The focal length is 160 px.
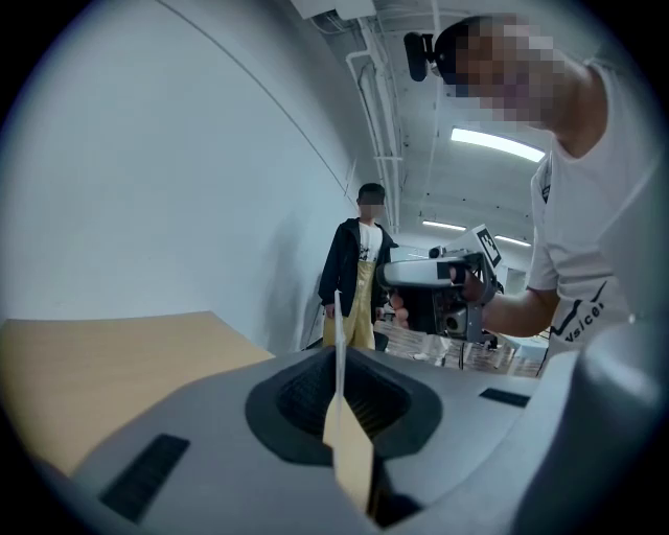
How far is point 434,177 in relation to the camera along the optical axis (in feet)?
10.67

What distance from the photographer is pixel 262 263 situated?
1036mm

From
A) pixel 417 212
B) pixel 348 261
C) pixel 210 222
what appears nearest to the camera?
pixel 210 222

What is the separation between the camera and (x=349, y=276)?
1.04 meters

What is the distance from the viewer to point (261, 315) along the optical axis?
3.625 ft

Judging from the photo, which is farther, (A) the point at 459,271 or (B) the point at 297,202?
(B) the point at 297,202

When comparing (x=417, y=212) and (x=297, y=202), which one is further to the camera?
(x=417, y=212)

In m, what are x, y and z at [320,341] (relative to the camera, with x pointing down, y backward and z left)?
(1.076, -2.177, 0.215)

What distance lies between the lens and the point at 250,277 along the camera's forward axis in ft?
3.14

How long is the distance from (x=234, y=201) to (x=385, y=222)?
4.98 metres

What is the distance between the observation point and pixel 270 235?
3.439 feet

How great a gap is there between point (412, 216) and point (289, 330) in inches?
208.25

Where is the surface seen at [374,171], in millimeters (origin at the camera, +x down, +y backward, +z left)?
(-2140, -3150, -881)

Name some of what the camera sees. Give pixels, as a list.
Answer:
- card (338,344)

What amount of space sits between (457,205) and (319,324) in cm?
492.9

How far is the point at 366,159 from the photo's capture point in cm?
250.5

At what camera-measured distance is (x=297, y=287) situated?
1.47 m

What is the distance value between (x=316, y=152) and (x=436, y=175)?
3.48 meters
